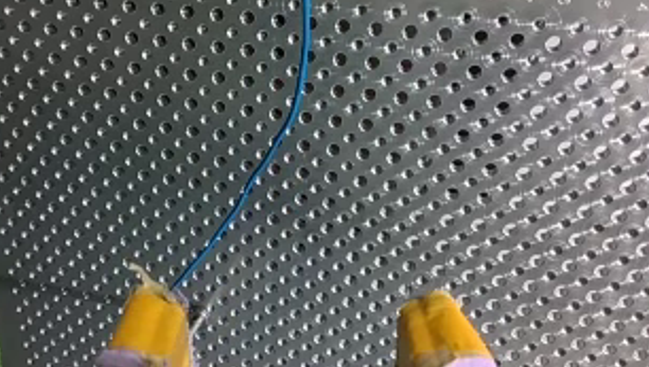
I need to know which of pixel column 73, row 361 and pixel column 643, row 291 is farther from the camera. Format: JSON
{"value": "pixel column 73, row 361"}

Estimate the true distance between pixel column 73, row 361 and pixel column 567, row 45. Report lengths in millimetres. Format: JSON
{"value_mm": 476}

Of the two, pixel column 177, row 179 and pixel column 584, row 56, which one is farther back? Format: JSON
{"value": "pixel column 177, row 179"}

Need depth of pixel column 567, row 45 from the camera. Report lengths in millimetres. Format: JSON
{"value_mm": 372}

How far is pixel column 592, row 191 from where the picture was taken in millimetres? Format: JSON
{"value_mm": 403}

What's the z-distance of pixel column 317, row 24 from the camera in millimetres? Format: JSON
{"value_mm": 394}

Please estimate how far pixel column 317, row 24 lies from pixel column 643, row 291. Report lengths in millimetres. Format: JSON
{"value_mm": 270}

